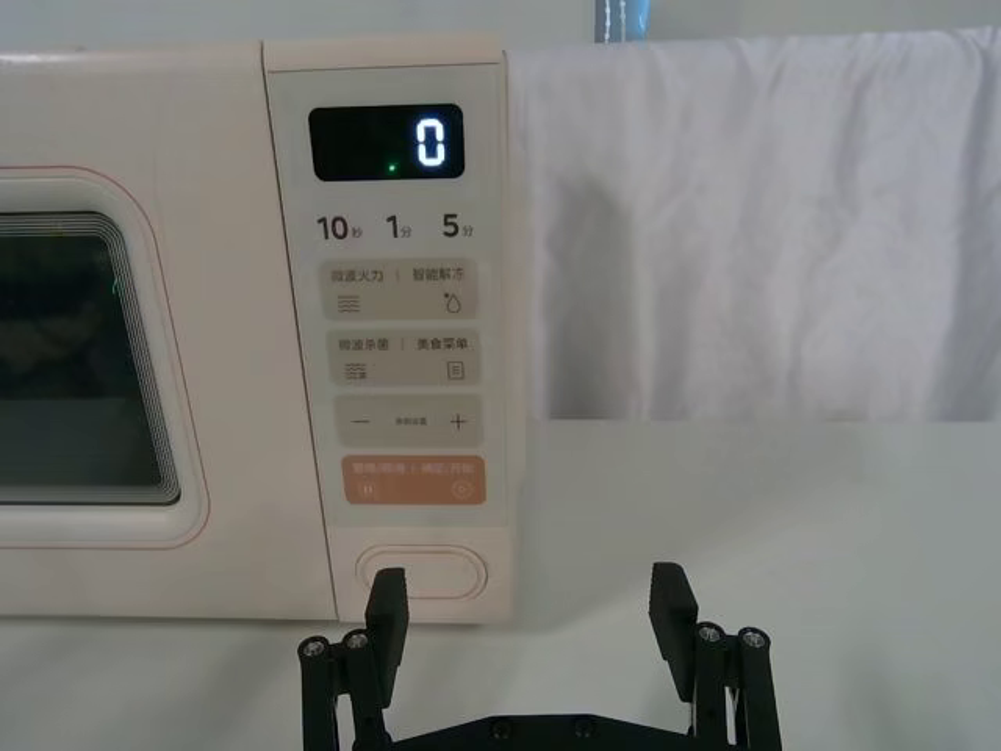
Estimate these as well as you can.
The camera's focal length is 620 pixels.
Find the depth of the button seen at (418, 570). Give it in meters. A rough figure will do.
about 0.27 m

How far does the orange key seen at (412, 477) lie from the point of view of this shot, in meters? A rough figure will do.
about 0.25 m

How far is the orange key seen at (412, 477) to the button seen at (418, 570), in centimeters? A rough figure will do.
about 5 cm

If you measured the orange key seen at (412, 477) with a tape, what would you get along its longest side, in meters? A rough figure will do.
about 0.06 m

